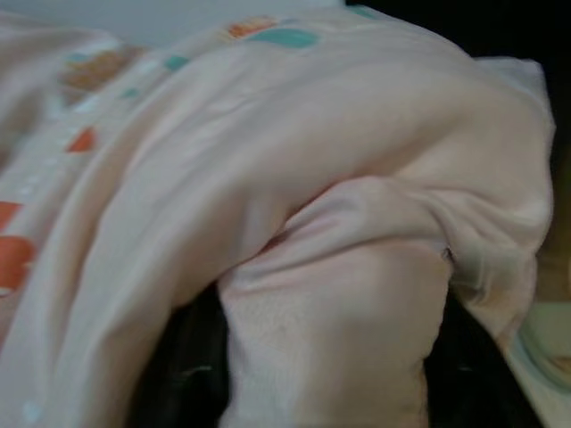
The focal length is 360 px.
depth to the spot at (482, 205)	3.4 inches
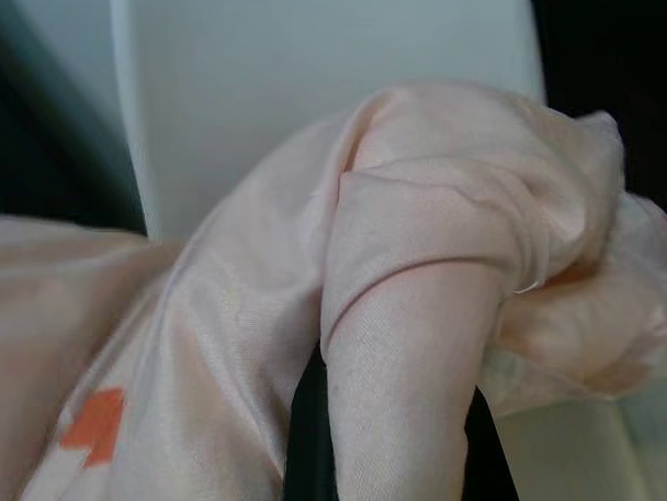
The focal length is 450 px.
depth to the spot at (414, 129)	4.4 inches
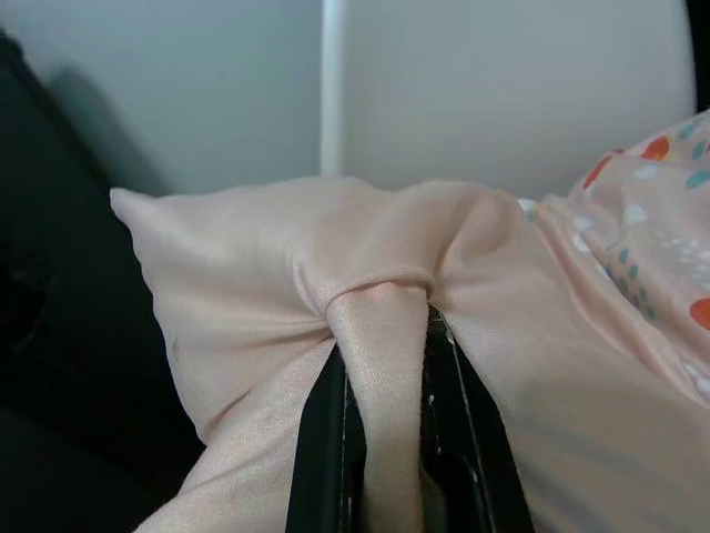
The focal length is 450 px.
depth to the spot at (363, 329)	3.1 inches
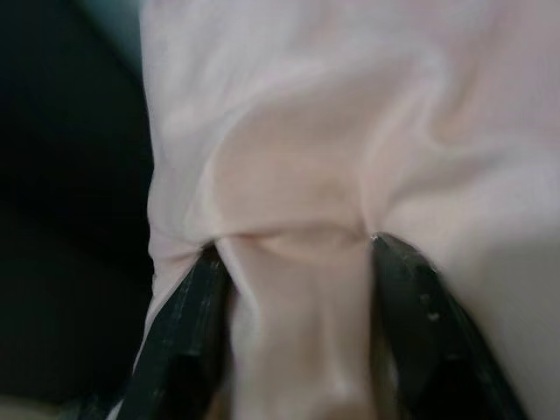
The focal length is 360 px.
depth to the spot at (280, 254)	3.6 inches
